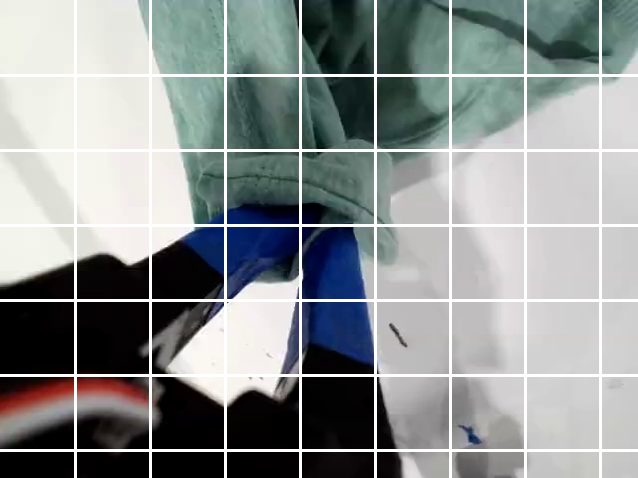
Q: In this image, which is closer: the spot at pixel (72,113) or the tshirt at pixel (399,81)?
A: the tshirt at pixel (399,81)
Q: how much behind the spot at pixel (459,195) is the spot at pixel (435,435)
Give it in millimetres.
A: 98 millimeters
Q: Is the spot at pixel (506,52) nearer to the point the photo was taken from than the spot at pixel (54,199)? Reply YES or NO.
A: YES
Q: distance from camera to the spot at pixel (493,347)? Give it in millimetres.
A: 249 millimeters
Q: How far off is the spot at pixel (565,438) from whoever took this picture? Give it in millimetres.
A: 270 millimeters
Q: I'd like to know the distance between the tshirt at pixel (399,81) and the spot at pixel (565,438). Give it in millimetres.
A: 217 millimeters
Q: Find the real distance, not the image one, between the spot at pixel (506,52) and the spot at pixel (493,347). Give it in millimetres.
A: 147 millimeters
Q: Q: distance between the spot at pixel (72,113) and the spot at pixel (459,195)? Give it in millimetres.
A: 211 millimeters
